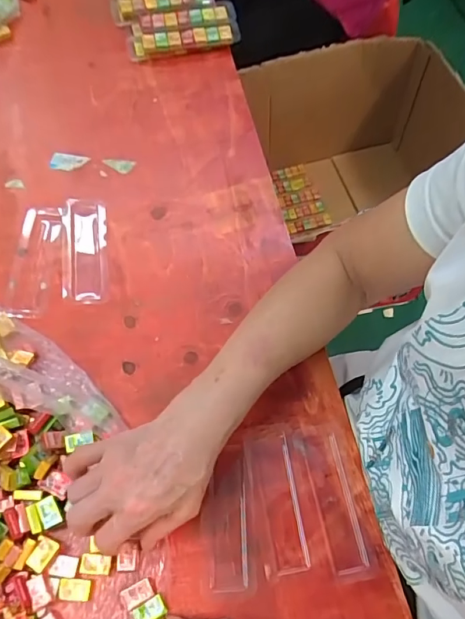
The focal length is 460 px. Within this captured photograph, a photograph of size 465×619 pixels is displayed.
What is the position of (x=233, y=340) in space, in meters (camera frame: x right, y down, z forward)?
(0.001, 0.029, 0.391)

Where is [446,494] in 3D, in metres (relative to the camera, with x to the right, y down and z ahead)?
(0.140, 0.121, 0.274)

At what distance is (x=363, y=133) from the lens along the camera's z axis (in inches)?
45.72

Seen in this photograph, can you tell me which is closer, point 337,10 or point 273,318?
point 273,318

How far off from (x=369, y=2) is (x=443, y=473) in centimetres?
105.9

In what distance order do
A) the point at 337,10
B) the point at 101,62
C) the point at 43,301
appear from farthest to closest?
the point at 337,10
the point at 101,62
the point at 43,301

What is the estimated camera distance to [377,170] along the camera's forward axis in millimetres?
1199

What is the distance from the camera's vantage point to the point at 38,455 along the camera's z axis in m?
0.399

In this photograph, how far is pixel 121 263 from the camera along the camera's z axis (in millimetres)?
526

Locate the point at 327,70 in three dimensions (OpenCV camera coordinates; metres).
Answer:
(0.200, -0.480, 1.034)

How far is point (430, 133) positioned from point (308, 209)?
36.1 centimetres

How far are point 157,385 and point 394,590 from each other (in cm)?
28.9

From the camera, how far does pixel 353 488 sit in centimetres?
39.5

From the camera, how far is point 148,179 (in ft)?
1.911

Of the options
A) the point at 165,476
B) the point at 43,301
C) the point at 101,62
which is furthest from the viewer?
the point at 101,62

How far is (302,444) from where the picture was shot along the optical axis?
418 millimetres

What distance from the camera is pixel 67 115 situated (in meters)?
0.644

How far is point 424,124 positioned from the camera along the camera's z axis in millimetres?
1146

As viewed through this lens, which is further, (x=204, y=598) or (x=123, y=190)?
(x=123, y=190)

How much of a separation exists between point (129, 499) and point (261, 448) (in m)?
0.141

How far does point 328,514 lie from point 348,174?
3.189 ft

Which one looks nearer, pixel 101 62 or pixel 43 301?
pixel 43 301

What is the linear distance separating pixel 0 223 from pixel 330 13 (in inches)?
31.22
